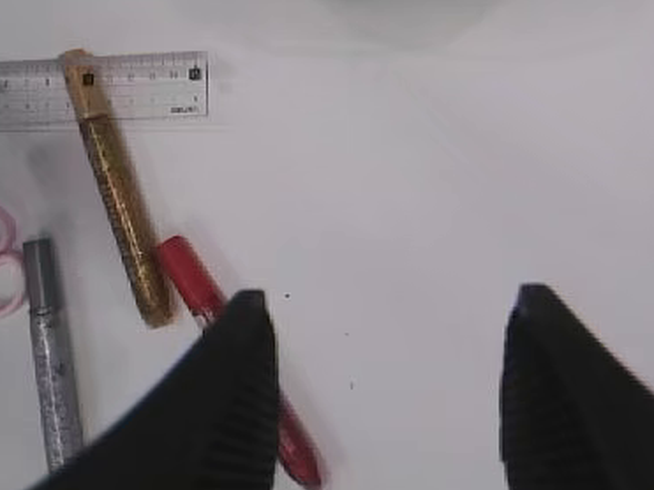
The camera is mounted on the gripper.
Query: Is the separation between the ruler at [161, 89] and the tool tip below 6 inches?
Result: Nope
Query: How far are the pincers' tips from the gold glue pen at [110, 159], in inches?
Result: 11.5 inches
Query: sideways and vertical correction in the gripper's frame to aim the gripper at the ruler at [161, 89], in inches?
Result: Left: 3.9 inches / down: 2.9 inches
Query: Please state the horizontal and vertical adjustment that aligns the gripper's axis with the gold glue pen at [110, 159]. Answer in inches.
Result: Left: 4.6 inches / down: 3.8 inches
